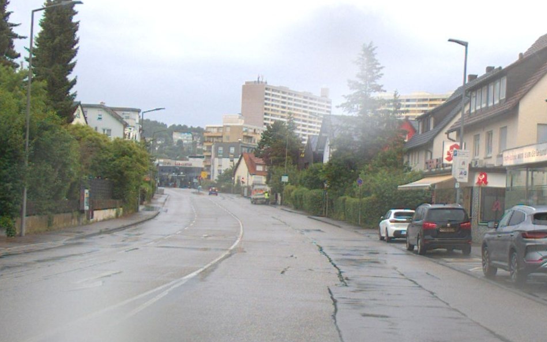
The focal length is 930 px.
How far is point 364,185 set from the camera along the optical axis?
65027 millimetres

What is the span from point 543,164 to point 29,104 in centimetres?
1989

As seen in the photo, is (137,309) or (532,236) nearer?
(137,309)

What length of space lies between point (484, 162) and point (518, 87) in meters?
4.93

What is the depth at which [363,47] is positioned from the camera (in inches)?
3149

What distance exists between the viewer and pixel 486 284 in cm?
2003

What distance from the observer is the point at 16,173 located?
35672 millimetres

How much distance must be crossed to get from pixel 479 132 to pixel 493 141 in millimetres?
2657

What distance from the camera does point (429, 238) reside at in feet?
105

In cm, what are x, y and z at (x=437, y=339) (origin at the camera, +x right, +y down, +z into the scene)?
(201, 197, 1125)

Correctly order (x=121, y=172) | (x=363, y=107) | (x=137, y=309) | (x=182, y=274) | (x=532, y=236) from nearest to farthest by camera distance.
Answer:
1. (x=137, y=309)
2. (x=532, y=236)
3. (x=182, y=274)
4. (x=121, y=172)
5. (x=363, y=107)

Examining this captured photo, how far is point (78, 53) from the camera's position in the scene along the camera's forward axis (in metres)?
58.0

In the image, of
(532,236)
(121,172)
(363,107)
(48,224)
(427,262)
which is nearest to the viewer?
(532,236)

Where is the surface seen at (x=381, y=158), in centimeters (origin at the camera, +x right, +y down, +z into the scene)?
(809, -89, 6933)

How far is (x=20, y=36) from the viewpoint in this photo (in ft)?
248

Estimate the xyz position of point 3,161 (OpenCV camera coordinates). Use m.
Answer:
(-10.07, -0.30, 35.38)

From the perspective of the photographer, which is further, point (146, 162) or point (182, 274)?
point (146, 162)

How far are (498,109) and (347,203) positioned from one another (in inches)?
964

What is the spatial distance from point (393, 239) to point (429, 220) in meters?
10.4

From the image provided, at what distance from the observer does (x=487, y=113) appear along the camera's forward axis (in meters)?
49.0

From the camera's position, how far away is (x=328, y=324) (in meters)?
12.7

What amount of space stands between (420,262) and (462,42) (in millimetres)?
12691
